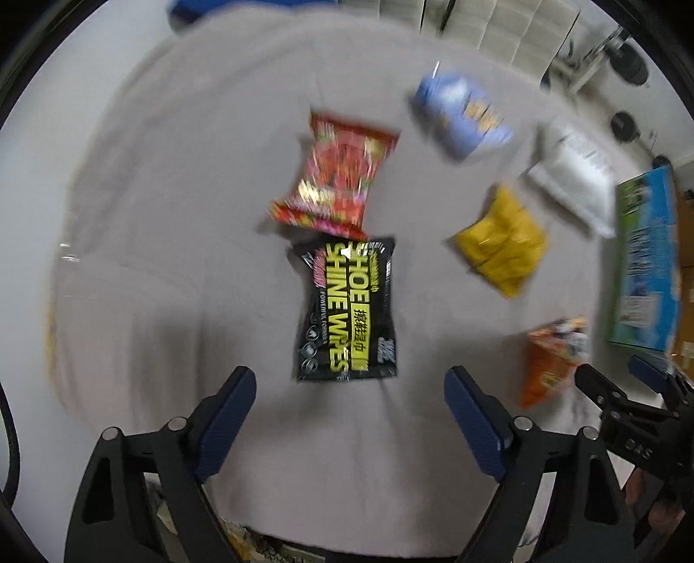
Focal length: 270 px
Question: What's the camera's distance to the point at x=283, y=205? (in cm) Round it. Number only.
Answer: 22

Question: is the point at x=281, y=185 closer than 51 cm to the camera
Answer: Yep

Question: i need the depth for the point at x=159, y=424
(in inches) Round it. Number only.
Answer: 9

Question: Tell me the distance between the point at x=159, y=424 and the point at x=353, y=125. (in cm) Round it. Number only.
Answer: 39

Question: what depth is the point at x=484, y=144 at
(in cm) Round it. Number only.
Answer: 24

